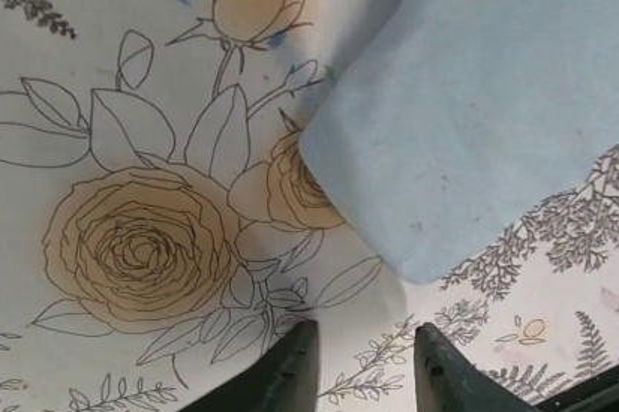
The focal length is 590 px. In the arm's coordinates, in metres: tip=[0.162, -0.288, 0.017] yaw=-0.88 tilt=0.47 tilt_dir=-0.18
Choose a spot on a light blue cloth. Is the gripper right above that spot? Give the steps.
Light blue cloth: pixel (559, 15)
Going straight down, the gripper lands at: (354, 318)
Error right in the image ≈ 0.045 m
Error up in the image ≈ 0.075 m
Image right, in the arm's axes = (cos(yaw), sin(yaw)) = (cos(-0.88), sin(-0.88)) = (0.637, -0.771)
Image up, in the arm's axes = (-sin(yaw), cos(yaw)) = (0.771, 0.637)
Move = error right * image right + error up * image up = 0.045 * (0.637, -0.771) + 0.075 * (0.771, 0.637) = (0.086, 0.013) m
Target = tip + move = (0.162, -0.288) + (0.086, 0.013) = (0.248, -0.275) m
Length of the move = sqrt(0.086^2 + 0.013^2) = 0.087 m
Lined up (within 0.02 m)? 0.087 >= 0.02, so no
